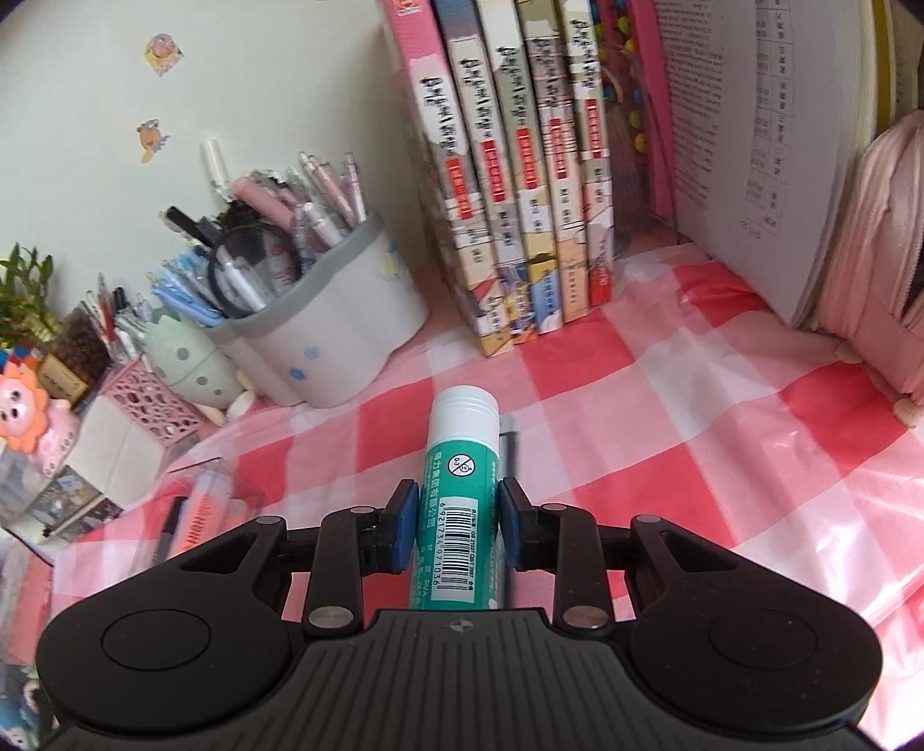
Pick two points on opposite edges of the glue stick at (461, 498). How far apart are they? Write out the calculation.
True size ≈ 2.3 cm
Endpoints: (421, 496), (495, 500)
Size in the image = √((495 - 421)² + (500 - 496)²) = 74 px
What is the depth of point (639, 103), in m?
0.223
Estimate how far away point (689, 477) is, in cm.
16.0
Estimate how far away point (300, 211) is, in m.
0.219
